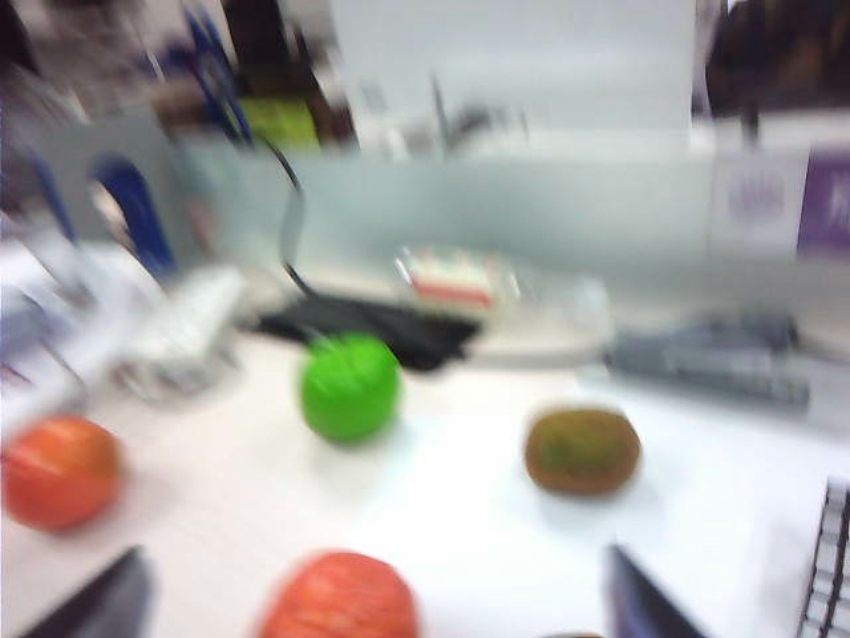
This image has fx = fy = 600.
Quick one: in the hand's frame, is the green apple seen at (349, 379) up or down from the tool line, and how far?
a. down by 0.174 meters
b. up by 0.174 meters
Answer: a
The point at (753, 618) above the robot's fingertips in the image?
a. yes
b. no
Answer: b
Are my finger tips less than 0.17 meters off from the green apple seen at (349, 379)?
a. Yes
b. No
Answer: b
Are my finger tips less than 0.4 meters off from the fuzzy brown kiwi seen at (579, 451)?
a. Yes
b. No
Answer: a
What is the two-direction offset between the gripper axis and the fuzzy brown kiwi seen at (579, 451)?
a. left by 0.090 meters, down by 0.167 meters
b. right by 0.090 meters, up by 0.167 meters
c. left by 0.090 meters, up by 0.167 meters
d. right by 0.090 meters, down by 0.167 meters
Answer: d
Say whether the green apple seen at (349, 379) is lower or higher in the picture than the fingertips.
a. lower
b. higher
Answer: b
